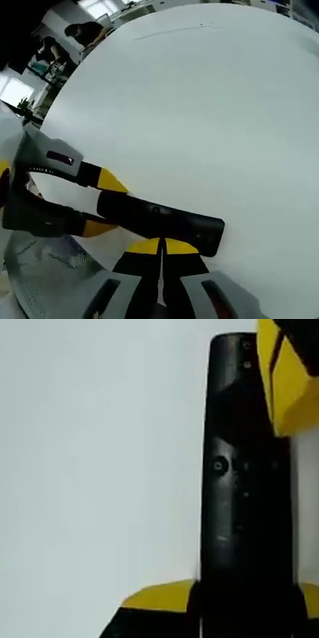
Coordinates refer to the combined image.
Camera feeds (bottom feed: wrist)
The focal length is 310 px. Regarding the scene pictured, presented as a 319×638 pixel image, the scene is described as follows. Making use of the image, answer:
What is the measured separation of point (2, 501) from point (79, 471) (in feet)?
0.177

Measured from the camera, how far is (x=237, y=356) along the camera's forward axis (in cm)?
12.2

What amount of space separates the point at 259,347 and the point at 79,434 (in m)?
0.097

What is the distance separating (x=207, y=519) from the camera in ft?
0.391

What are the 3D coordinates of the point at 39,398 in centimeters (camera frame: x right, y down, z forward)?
(-7.1, -4.1, 16.6)

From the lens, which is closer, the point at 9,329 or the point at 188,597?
the point at 188,597

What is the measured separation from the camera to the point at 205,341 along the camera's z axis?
0.151m

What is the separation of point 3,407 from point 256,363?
0.148 metres

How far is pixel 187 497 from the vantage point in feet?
0.458

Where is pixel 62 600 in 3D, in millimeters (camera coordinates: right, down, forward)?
(-52, 61, 144)

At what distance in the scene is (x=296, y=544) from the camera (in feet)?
0.412

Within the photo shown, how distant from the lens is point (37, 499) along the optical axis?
155mm

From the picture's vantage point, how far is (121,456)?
0.490 feet

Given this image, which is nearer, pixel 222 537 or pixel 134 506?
pixel 222 537

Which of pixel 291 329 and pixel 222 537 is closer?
pixel 291 329

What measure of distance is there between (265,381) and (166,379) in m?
0.059

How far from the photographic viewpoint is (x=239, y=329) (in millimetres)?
149
